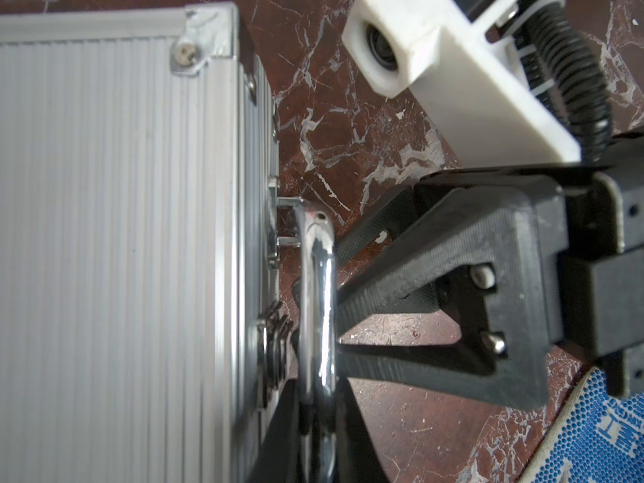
Let me know how far beyond the spot at pixel [170, 164] the spot at pixel [398, 140] sits along the viewing direction.
0.137m more distance.
At what distance from the camera does the chrome metal handle at pixel [315, 293] appear?
Looks like 0.080m.
Is the spot at pixel [542, 354] less than 0.05m out from the lens?
No
How far does the chrome metal handle at pixel [315, 293] sit from the spot at pixel [220, 285]?
It comes to 0.027m.
Depth reading at the spot at pixel [613, 371]?
Estimated at 0.080m.
I'm checking: the spot at pixel [220, 285] further than 0.1m from the camera?
No
